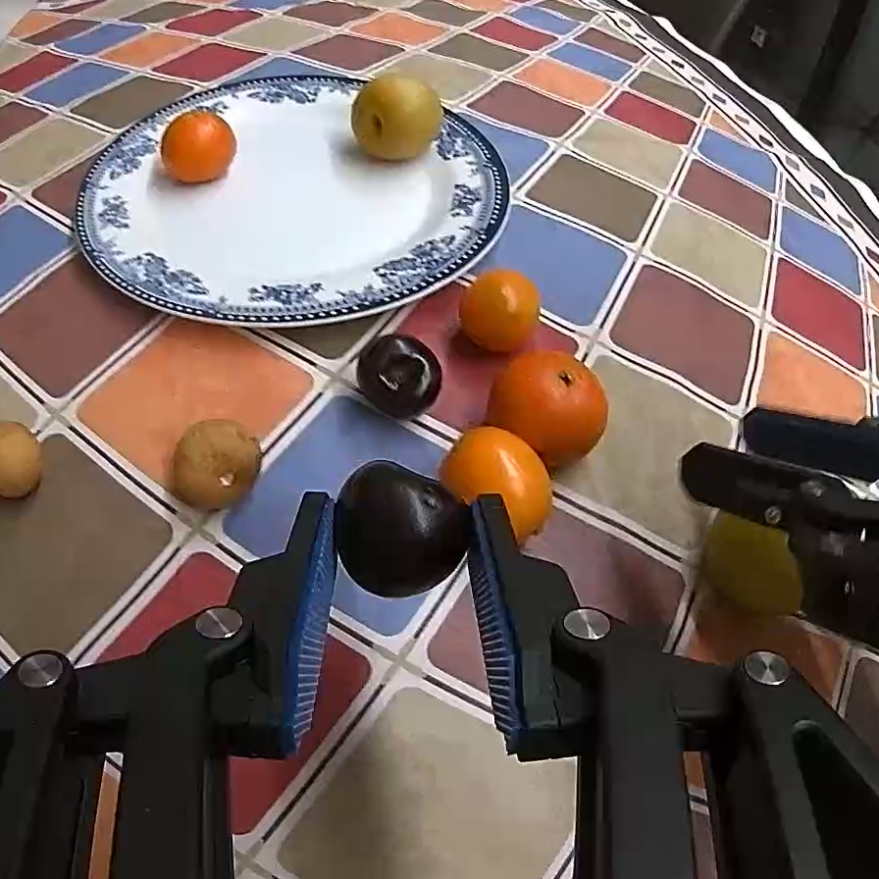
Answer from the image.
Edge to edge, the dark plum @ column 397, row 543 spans 2.7 cm.
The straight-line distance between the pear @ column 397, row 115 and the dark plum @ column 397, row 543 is 23.7 cm.
